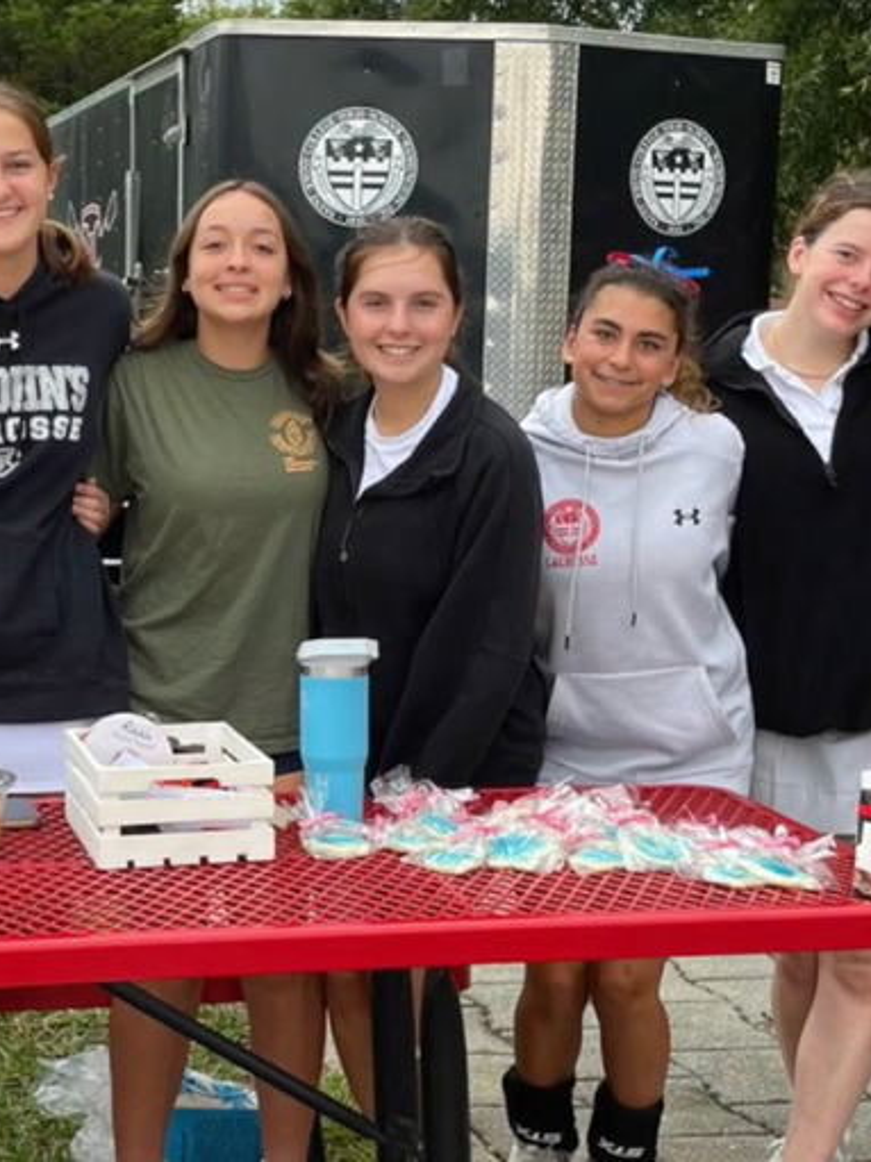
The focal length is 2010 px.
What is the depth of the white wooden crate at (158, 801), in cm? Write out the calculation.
Edge pixels: (62, 797), (276, 797)
Real size: about 31.3 cm
Size in pixels = 276 - 62 = 214 px
Depth = focal length * real size / size in pixels = 2010 * 31.3 / 214 = 294.0 cm
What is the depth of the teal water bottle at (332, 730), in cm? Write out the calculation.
Edge pixels: (337, 638), (337, 817)
Real size: about 27.9 cm
Size in pixels = 817 - 638 = 179 px
Depth = focal length * real size / size in pixels = 2010 * 27.9 / 179 = 313.3 cm
